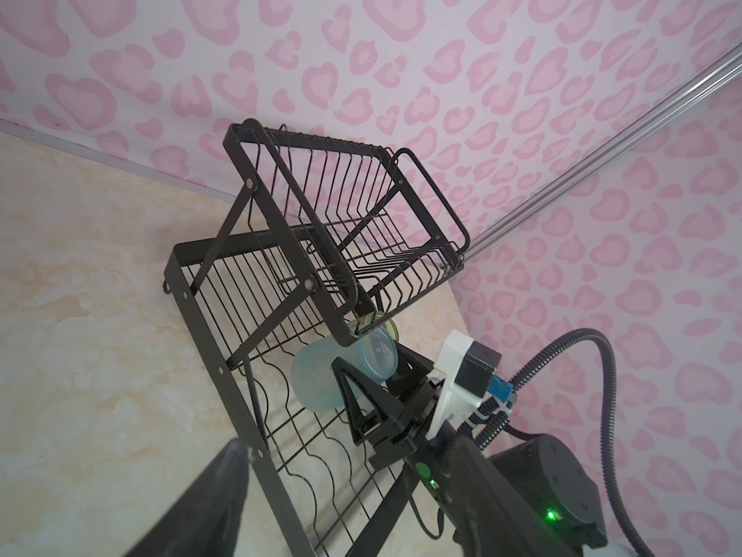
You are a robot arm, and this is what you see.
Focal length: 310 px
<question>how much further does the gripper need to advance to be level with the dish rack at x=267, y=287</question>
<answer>The approach depth from the fingertips to the dish rack at x=267, y=287 is about 0.387 meters.</answer>
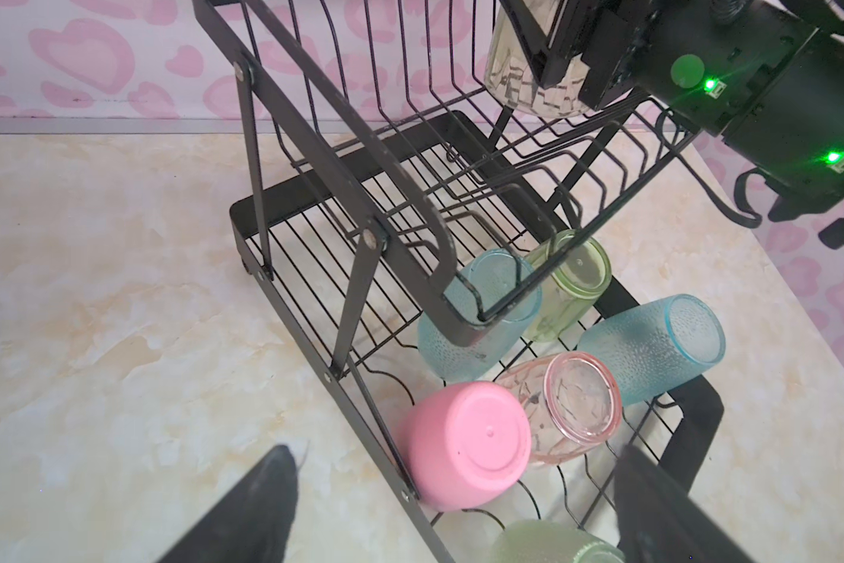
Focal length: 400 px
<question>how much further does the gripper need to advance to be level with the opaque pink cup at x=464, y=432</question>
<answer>The approach depth from the fingertips to the opaque pink cup at x=464, y=432 is about 0.103 meters.</answer>
